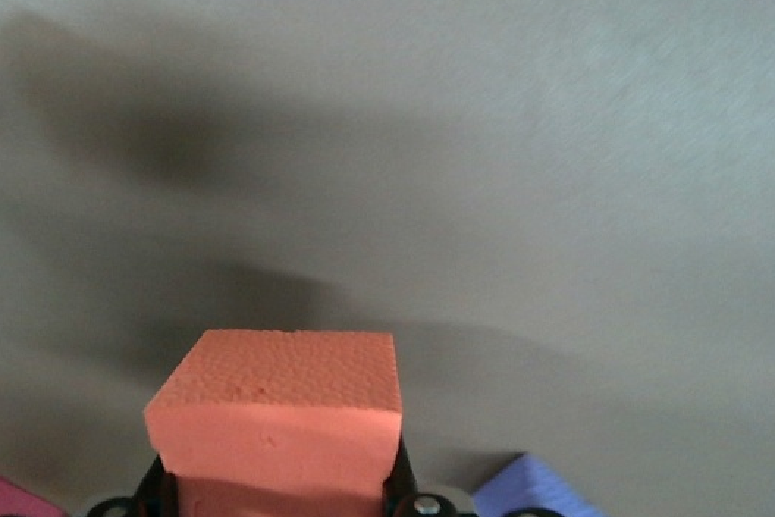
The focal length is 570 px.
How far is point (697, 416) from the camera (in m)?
0.224
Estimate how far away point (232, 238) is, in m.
0.247
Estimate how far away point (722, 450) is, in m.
0.224
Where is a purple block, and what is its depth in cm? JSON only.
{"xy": [527, 483], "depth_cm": 22.5}
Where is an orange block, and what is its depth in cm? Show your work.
Pixel: (276, 426)
Edges: (165, 462), (392, 462)
Size in pixels = 392 − 165 = 227 px
Real size ≈ 5.2 cm
Distance from the camera = focal length × real size ÷ size in pixels = 570 × 5.2 ÷ 227 = 13.1 cm
